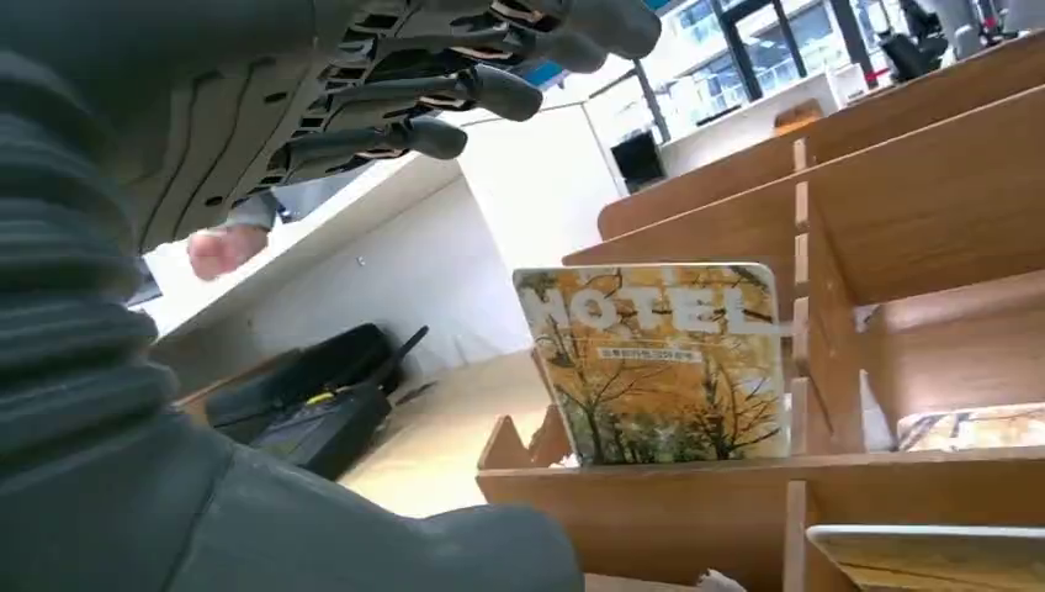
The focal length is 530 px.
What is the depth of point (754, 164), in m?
0.21
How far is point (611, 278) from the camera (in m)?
0.12
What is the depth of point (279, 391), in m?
0.56
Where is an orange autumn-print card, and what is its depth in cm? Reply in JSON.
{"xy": [654, 333], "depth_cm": 12.0}
